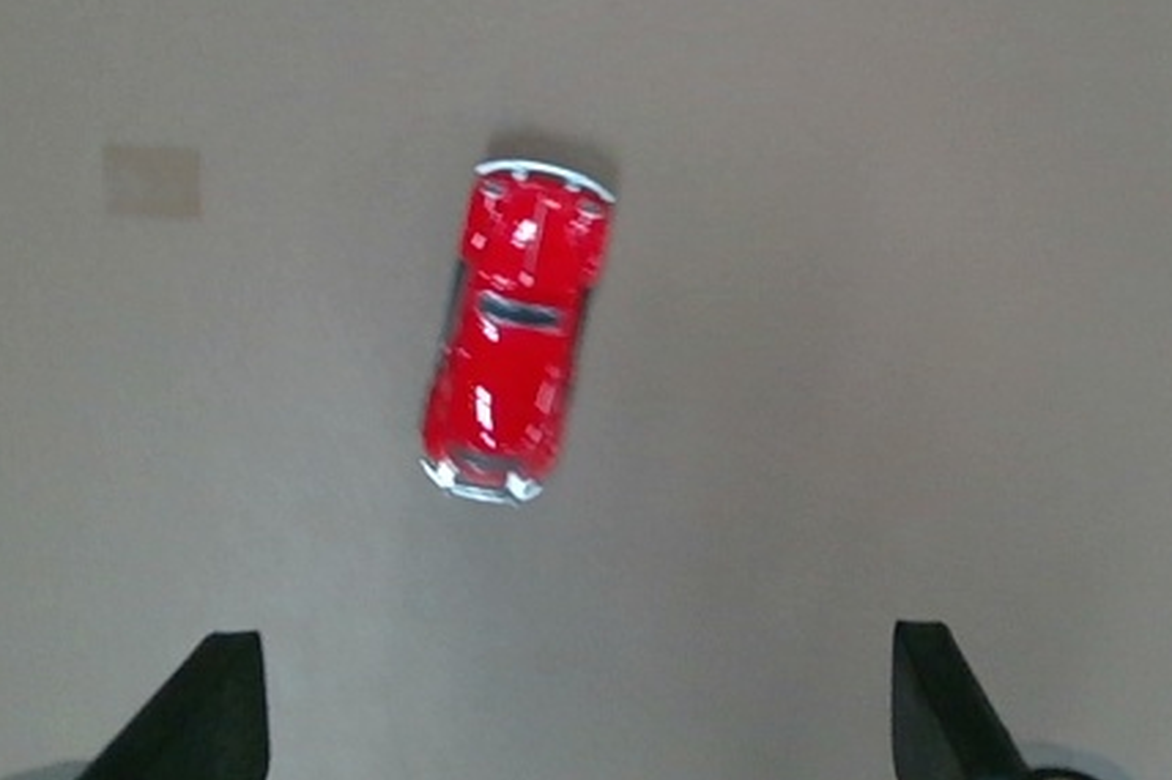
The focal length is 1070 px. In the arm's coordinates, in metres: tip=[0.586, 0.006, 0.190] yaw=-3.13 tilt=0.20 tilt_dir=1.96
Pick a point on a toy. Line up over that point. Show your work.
Toy: pixel (516, 327)
Where the gripper would land: (575, 294)
Gap right in the image: about -0.019 m
Gap up in the image: about -0.008 m
Image right, in the arm's axes = (cos(yaw), sin(yaw)) = (cos(-3.13), sin(-3.13)) = (-1.000, -0.012)
Image up, in the arm's axes = (-sin(yaw), cos(yaw)) = (0.012, -1.000)
Move = gap right * image right + gap up * image up = -0.019 * (-1.000, -0.012) + (-0.008) * (0.012, -1.000) = (0.019, 0.008) m
Goal = tip + move = (0.586, 0.006) + (0.019, 0.008) = (0.605, 0.014) m
Length of the move = sqrt(0.019^2 + 0.008^2) = 0.021 m
Lined up before moving (within 0.02 m)? 0.021 >= 0.02, so no
